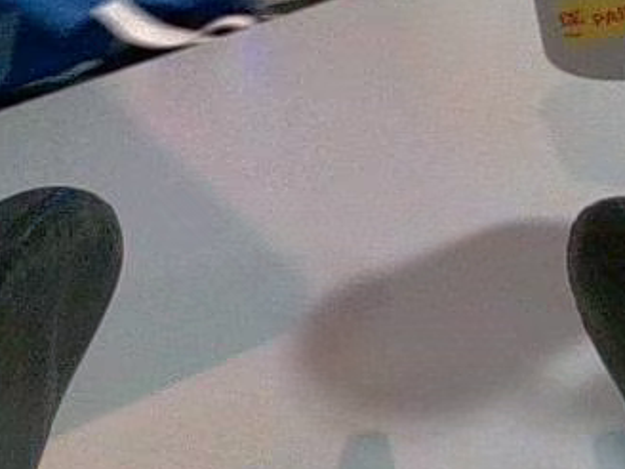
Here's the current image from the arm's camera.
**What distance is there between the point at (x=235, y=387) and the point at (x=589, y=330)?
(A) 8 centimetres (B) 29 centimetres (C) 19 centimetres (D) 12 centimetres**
(C)

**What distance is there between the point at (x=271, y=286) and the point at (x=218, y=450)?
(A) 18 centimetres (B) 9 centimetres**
(B)

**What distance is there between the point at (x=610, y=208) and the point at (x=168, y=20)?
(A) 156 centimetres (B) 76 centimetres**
(B)

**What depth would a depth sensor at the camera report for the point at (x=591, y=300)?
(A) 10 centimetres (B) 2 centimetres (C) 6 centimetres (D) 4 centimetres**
(A)

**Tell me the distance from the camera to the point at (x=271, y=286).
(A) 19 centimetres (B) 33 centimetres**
(B)

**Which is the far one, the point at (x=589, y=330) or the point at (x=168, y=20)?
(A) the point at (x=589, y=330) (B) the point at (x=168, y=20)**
(B)

